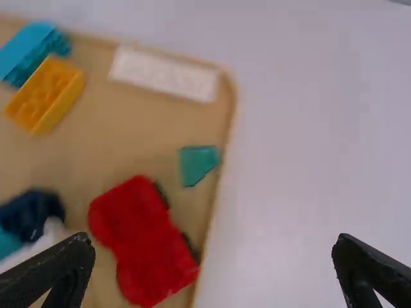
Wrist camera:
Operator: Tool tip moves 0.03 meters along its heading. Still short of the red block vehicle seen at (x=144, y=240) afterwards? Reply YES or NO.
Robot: YES
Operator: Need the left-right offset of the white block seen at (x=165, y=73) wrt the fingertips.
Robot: left 0.042 meters
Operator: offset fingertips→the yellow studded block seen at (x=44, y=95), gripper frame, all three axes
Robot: left 0.140 meters; up 0.026 meters; forward 0.140 meters
